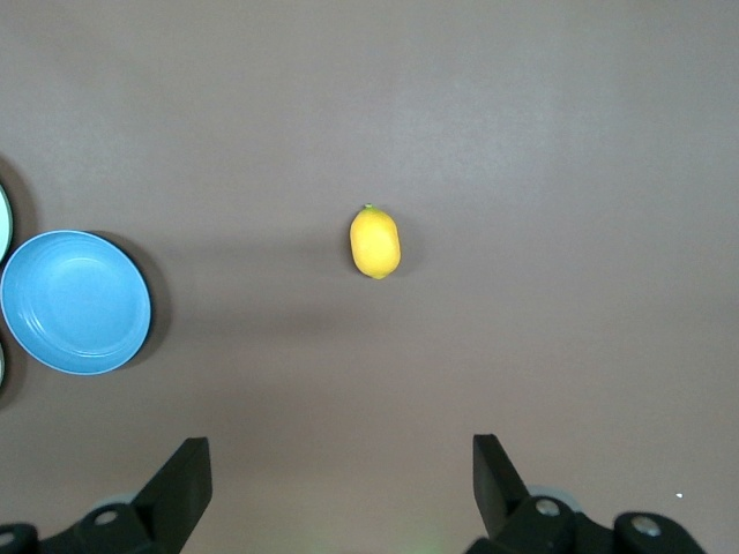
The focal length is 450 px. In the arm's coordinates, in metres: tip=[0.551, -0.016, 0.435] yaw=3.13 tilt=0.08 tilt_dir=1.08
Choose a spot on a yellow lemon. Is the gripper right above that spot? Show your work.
Yellow lemon: pixel (373, 233)
Going straight down, the gripper lands at: (372, 268)
Error right in the picture ≈ 0.003 m
Error up in the picture ≈ 0.043 m
Picture right, in the arm's axes = (cos(yaw), sin(yaw)) = (cos(3.13), sin(3.13)) = (-1.000, 0.012)
Picture up, in the arm's axes = (-sin(yaw), cos(yaw)) = (-0.012, -1.000)
Move = error right * picture right + error up * picture up = 0.003 * (-1.000, 0.012) + 0.043 * (-0.012, -1.000) = (-0.004, -0.043) m
Target = tip + move = (0.551, -0.016) + (-0.004, -0.043) = (0.547, -0.059) m
Length of the move = sqrt((-0.004)^2 + (-0.043)^2) = 0.043 m
Lined up (within 0.02 m)? 0.043 >= 0.02, so no
